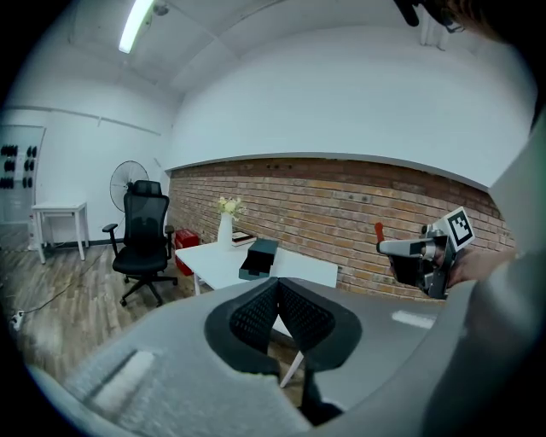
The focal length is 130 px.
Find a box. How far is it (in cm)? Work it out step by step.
Position in the image: (258, 257)
Edge pixels: (246, 257), (273, 263)
Size in pixels = √((273 - 246)² + (263 - 257)²) = 28 px
True size ≈ 14.8 cm
Depth = focal length × true size / size in pixels = 130 × 14.8 / 28 = 68.7 cm
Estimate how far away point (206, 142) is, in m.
1.234
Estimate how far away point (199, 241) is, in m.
1.538
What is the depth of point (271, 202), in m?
1.013
